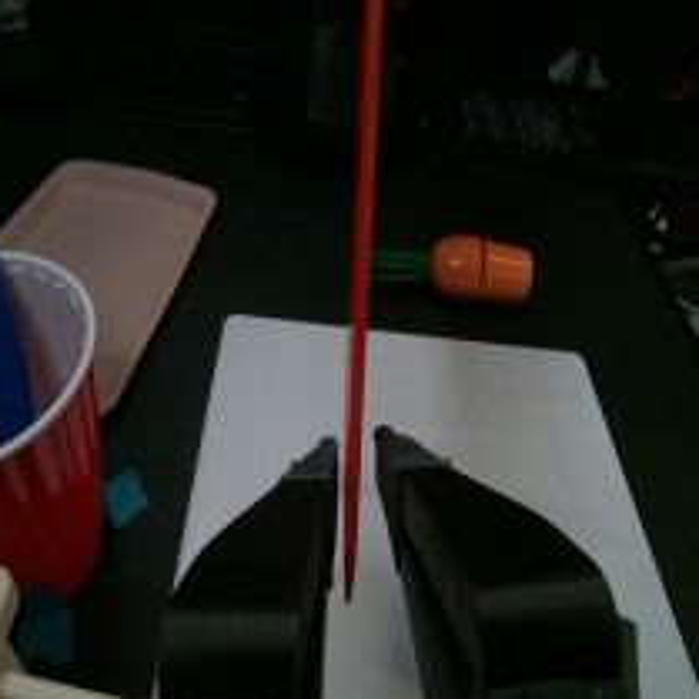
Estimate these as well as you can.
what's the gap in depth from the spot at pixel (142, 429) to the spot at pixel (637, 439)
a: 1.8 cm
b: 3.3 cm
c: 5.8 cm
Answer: c
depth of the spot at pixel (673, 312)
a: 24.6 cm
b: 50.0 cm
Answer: b
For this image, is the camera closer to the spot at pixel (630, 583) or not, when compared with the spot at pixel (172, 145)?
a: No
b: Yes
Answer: b
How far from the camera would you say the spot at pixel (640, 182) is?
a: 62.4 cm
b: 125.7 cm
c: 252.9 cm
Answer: a
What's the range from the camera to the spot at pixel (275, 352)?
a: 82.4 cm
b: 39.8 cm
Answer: b
